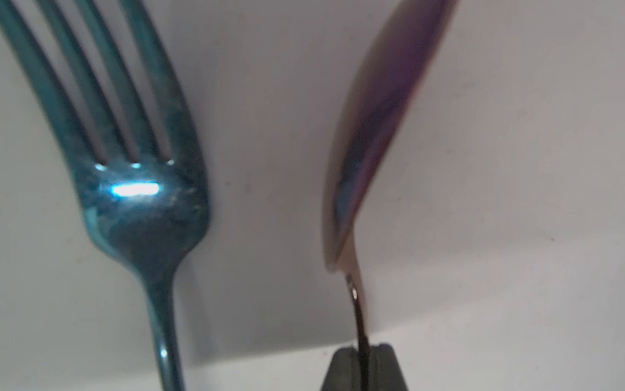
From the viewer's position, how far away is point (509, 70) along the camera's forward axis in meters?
0.076

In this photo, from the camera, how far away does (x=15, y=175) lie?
79 mm

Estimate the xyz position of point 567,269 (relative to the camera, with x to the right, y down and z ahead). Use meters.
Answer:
(0.077, 0.021, 0.105)

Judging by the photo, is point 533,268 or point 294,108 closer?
point 294,108

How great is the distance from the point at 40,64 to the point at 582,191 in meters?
0.124

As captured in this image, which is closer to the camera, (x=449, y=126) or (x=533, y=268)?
(x=449, y=126)

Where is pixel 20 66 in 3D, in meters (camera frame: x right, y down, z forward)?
(-0.049, -0.021, 0.070)

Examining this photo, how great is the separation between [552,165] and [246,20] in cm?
8.0

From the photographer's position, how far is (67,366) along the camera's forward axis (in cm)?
10.1

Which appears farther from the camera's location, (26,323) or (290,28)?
(26,323)

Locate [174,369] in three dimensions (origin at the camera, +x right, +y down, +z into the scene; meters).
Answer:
(-0.033, 0.039, 0.103)

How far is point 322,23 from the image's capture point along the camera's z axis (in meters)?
0.070

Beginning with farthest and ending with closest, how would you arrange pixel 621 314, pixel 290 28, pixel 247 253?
pixel 621 314 → pixel 247 253 → pixel 290 28

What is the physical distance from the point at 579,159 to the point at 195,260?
0.323 ft

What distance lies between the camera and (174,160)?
7.9cm

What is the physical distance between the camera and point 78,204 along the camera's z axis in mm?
83

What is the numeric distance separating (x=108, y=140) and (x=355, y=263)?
0.194ft

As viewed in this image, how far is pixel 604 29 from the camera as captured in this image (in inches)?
2.87

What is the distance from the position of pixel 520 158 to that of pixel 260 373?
8.7cm

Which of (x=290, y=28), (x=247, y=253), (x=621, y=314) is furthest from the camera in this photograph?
(x=621, y=314)

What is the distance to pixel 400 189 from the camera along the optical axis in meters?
0.087

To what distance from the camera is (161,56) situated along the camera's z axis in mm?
70

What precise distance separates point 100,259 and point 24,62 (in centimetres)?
3.9
